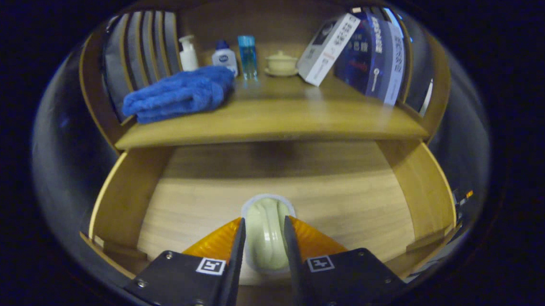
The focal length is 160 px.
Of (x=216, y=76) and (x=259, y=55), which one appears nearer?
(x=216, y=76)

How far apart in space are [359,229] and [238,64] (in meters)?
0.51

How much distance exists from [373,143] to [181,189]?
420 mm

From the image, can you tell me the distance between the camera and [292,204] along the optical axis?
8.63 inches

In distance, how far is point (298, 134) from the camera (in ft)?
0.54

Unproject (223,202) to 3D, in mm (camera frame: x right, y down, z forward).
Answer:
(-74, 86, 222)

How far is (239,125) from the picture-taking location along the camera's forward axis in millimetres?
173

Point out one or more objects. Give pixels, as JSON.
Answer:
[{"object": "open drawer", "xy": [117, 197]}]

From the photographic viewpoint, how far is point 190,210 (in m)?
0.21

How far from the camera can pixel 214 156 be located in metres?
0.29

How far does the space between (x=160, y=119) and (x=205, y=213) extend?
0.18m

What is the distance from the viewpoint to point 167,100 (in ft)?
0.55

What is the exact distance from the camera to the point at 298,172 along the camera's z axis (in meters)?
0.26

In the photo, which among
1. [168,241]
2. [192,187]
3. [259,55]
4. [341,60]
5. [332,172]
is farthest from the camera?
[259,55]

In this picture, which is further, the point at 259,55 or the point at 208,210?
the point at 259,55

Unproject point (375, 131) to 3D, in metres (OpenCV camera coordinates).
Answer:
(0.132, -0.034, 0.168)

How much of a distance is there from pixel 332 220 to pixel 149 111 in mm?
332

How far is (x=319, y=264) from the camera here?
0.06 meters
